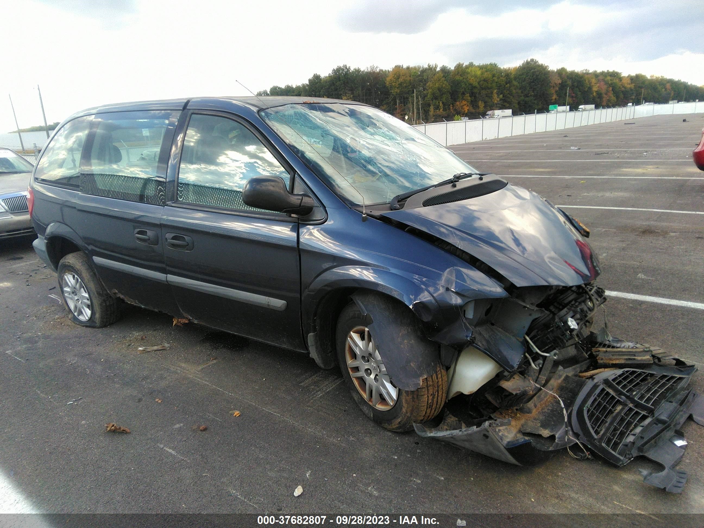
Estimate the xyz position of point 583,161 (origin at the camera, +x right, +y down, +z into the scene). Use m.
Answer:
(7.41, -3.30, 15.45)

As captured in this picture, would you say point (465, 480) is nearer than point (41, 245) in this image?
Yes

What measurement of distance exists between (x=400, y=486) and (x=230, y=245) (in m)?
1.76

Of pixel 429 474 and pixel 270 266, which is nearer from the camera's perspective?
pixel 429 474

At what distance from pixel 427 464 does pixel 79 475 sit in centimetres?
187

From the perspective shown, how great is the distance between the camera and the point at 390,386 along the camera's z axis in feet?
8.81

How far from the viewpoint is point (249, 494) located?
7.80 feet

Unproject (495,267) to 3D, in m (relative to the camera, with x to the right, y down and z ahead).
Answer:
(0.71, 0.02, 2.40)

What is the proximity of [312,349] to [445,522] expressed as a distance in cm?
125

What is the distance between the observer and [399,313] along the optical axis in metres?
2.54

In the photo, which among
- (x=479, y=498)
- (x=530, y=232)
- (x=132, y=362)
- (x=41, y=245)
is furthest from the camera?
(x=41, y=245)

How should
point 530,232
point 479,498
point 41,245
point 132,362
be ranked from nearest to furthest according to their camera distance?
1. point 479,498
2. point 530,232
3. point 132,362
4. point 41,245

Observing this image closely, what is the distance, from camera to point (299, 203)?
9.09 ft

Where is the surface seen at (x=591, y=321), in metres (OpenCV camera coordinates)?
(1.47, 0.35, 2.95)

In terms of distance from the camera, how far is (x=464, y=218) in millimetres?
2686

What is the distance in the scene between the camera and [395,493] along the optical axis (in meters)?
2.33

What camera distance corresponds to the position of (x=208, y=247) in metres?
3.23

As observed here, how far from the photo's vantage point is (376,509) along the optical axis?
2240 mm

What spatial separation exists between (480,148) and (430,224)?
23585 mm

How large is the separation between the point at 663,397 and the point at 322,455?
187cm

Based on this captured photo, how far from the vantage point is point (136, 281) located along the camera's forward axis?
3.85m

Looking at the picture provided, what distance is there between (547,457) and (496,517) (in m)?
0.40

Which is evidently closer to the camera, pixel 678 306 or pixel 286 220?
pixel 286 220
